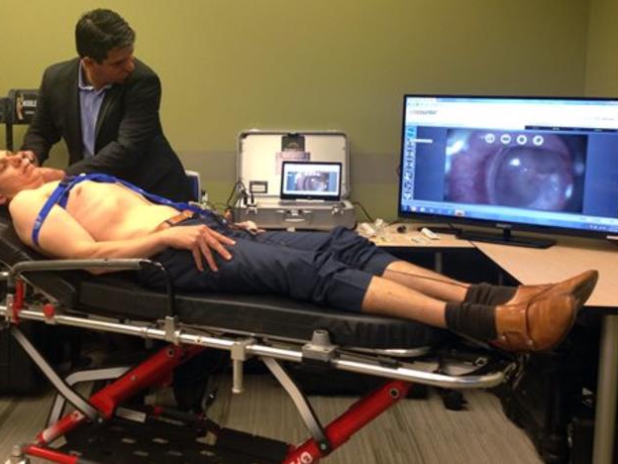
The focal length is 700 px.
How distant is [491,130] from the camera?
2942 millimetres

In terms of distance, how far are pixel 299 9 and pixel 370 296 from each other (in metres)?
1.98

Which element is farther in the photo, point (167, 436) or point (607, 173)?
point (607, 173)

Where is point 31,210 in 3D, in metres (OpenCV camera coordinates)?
(-0.81, -0.06, 2.01)

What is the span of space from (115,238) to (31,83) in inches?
63.9

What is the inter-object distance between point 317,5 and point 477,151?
1043 millimetres

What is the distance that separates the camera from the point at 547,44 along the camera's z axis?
330 centimetres

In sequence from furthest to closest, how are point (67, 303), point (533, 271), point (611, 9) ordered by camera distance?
point (611, 9) → point (533, 271) → point (67, 303)

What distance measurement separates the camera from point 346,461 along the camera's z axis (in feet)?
7.90

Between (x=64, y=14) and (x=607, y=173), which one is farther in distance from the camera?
(x=64, y=14)

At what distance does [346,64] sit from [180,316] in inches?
74.2

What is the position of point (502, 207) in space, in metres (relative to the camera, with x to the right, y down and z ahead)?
(0.81, -0.10, 2.95)

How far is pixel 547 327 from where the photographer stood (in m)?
1.53

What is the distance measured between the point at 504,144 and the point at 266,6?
4.23ft

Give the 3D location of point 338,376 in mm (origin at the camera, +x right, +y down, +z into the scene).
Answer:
(122, 603, 2925)

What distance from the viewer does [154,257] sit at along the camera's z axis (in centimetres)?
195

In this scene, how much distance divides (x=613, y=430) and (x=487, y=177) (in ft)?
4.02

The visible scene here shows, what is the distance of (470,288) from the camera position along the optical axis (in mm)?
1832

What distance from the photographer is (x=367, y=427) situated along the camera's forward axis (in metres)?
2.70

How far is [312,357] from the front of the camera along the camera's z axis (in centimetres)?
165

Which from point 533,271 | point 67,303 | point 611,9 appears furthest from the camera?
point 611,9

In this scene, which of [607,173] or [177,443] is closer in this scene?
[177,443]

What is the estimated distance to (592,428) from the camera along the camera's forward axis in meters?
2.17
